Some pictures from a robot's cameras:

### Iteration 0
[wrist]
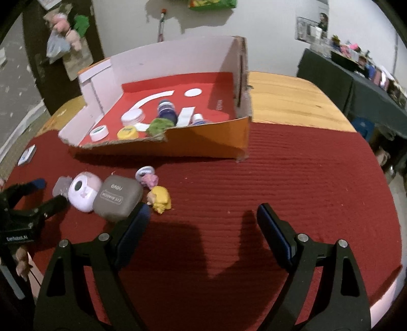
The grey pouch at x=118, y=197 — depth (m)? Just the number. 0.13
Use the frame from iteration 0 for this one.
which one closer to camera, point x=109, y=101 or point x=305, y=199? point x=305, y=199

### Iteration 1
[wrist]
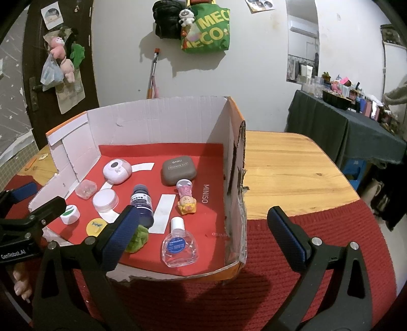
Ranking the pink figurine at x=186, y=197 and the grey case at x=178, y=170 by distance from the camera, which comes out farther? grey case
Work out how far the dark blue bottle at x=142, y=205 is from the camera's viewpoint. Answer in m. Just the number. 0.16
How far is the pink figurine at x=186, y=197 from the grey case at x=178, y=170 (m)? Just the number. 0.06
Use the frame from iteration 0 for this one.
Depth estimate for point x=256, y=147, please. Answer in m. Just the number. 0.18
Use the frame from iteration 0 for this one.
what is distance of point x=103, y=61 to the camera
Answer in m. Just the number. 0.24
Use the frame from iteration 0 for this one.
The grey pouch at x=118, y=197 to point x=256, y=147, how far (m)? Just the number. 0.16
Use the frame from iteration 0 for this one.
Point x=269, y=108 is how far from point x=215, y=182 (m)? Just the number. 0.17
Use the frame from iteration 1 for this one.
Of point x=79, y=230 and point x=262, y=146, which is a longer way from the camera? point x=262, y=146
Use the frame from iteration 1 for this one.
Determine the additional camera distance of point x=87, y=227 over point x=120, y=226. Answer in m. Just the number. 0.06
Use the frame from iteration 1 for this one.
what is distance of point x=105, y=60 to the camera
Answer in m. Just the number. 1.04
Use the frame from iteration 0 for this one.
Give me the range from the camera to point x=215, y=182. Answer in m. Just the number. 0.15
